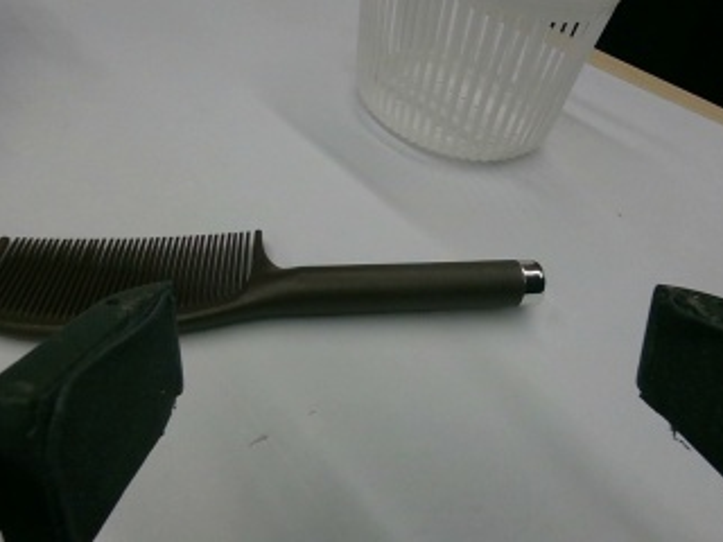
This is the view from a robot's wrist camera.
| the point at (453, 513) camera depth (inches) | 5.8 |
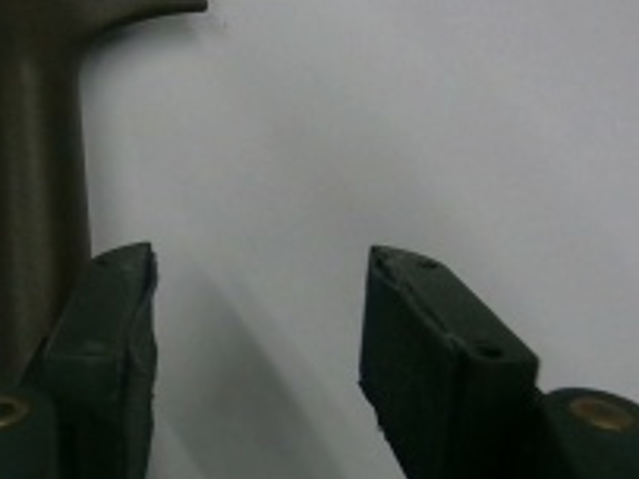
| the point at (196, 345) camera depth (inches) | 4.9 |
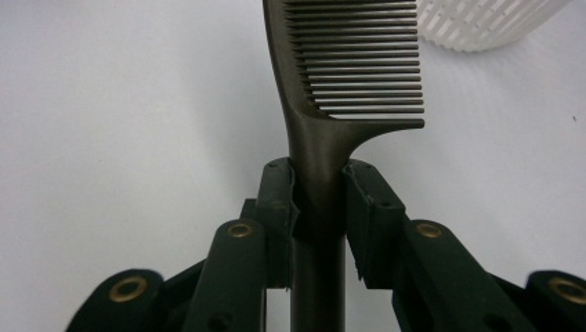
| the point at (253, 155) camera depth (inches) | 6.6 |
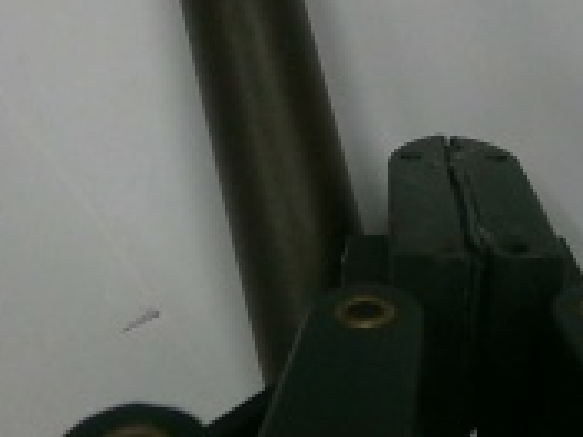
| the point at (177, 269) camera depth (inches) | 4.6 |
